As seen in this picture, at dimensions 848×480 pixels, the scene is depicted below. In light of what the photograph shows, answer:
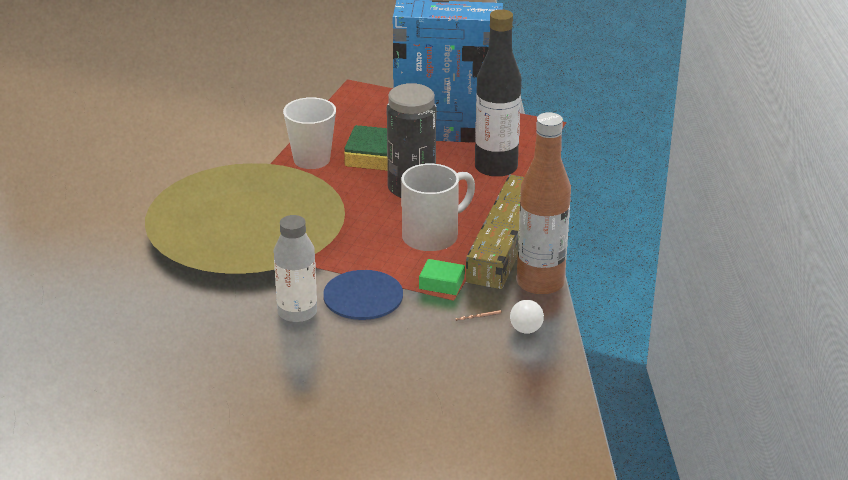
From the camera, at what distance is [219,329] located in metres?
1.834

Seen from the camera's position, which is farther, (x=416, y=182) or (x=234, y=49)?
(x=234, y=49)

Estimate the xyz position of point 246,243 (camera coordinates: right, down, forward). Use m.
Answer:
(-0.228, 0.004, 1.975)

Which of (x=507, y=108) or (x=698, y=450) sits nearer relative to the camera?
(x=507, y=108)

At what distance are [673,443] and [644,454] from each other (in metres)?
0.060

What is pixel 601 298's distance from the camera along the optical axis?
341.6 centimetres

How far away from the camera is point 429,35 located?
210.1 centimetres

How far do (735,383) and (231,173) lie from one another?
0.928 m

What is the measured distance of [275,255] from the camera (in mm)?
1807

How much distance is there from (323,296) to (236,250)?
0.498 ft

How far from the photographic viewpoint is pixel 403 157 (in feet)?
6.645

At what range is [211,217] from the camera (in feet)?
6.640

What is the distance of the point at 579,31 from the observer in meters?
4.491

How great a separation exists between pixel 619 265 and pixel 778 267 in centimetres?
128.3

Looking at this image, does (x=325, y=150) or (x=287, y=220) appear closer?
(x=287, y=220)

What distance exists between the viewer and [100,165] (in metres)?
2.139

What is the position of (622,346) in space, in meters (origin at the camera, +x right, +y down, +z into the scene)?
(0.422, 0.227, 3.275)

